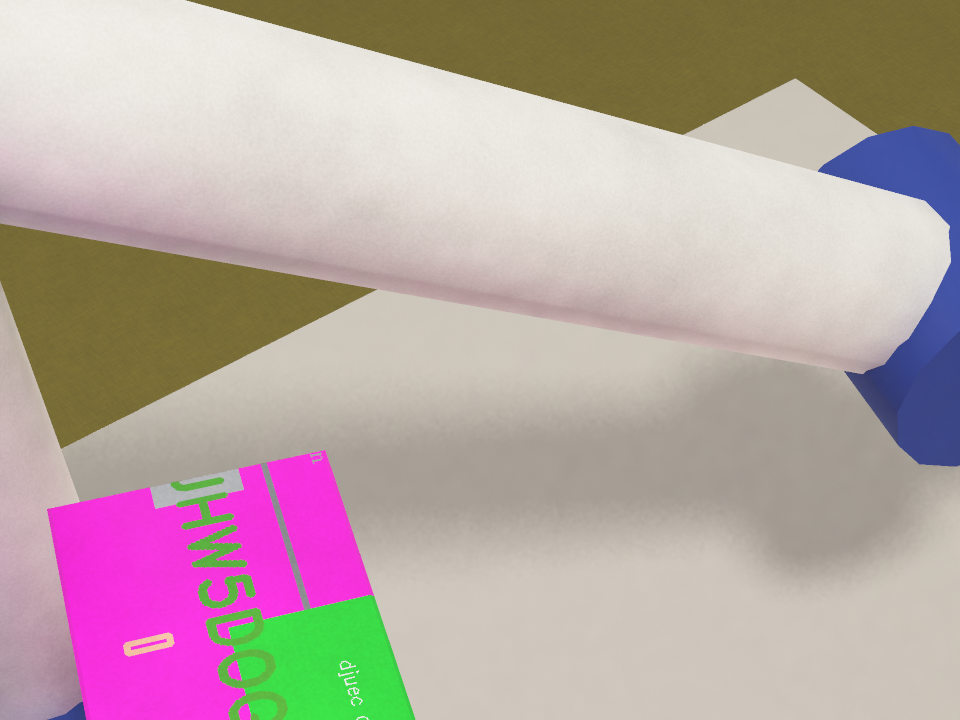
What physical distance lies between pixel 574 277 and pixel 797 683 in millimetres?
306

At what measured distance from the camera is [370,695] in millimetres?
342

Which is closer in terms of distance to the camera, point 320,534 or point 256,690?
point 256,690

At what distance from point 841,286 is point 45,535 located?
0.747 feet

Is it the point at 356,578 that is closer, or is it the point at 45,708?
the point at 356,578

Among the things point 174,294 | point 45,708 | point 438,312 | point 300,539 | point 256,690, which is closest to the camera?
point 256,690

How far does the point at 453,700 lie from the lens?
0.69 metres

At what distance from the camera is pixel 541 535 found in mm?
753

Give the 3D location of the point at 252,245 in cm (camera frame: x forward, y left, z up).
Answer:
(40.8, 5.2, 2.6)

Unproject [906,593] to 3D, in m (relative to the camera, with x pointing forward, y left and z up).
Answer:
(0.737, -0.175, -0.096)

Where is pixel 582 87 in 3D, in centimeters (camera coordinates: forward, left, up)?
(229.7, -13.1, 34.8)

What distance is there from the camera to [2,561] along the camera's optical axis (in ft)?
1.46

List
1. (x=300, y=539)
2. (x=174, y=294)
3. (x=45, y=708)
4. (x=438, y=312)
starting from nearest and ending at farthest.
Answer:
(x=300, y=539) < (x=45, y=708) < (x=438, y=312) < (x=174, y=294)

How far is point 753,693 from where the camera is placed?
70.1 cm

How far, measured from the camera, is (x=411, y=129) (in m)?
0.42

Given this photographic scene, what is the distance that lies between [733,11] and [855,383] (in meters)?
1.93

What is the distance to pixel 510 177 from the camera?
1.423 ft

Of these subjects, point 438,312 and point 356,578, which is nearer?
point 356,578

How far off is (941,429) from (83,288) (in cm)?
157.5

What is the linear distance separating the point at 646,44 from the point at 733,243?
1.93m

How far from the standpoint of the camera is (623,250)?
0.46 metres

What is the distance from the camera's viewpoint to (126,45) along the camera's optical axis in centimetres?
37.4

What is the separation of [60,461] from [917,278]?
0.818 feet
